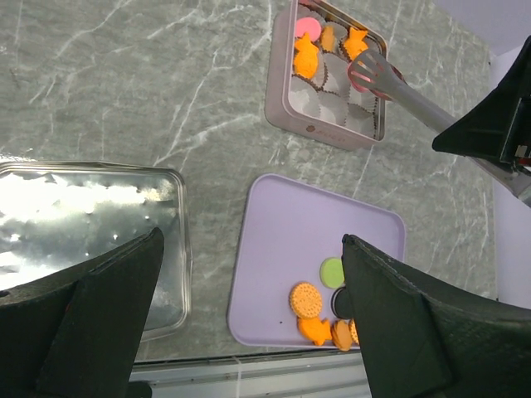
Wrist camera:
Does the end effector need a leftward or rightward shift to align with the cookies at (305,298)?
It's right for the cookies at (305,298).
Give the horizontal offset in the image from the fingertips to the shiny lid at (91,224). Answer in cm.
It's 17.3 cm left.
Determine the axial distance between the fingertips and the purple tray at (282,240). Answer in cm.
Something like 16.0 cm.
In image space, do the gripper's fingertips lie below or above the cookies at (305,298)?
The gripper's fingertips appear above the cookies at (305,298) in the photo.
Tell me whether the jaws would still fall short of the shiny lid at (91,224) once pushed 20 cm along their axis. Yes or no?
No.
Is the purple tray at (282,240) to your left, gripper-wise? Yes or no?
No.
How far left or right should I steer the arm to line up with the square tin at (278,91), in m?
Looks like 0.020 m right.
